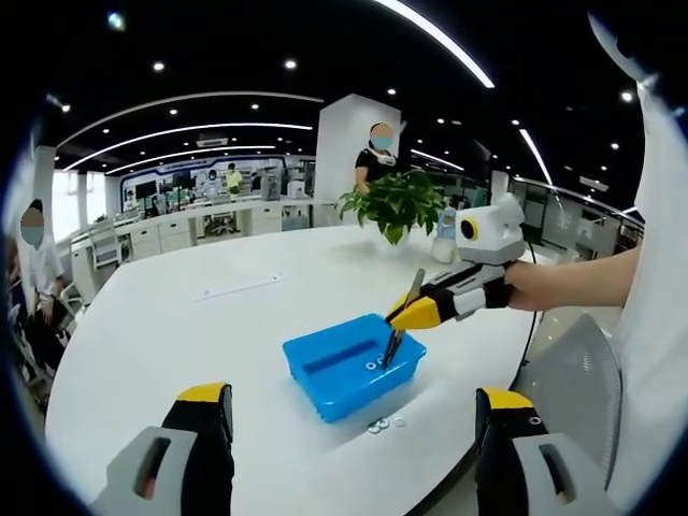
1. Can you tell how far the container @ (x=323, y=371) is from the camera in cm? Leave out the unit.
31.2
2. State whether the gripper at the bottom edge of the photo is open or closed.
Open, jaws wide apart
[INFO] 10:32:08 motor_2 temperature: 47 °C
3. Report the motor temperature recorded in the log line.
The recorded motor temperature is 47 °C.
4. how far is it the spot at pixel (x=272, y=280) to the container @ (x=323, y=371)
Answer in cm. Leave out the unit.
36.5
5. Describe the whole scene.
A white table in a large office-like room holds a blue plastic tray, a few small ring-shaped pieces and a leafy green plant. On the right, a person's arm guides a white, black and yellow gripper that holds a thin tool over the tray. Other people, desks and chairs are visible in the background under a dark ceiling with bright lights.
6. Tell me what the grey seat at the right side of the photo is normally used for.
It is normally used for sitting on.
